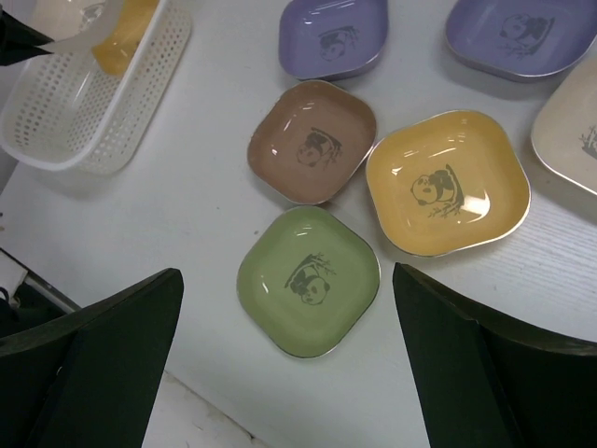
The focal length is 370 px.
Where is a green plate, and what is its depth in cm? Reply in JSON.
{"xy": [308, 282], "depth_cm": 42.0}
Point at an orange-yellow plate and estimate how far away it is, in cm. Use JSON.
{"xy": [446, 179], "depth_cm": 39.6}
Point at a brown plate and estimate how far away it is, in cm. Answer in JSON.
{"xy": [315, 135], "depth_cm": 46.7}
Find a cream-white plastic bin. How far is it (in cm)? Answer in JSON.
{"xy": [71, 116], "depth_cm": 64.6}
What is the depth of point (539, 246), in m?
0.35
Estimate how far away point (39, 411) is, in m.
0.07
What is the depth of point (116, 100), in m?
0.49
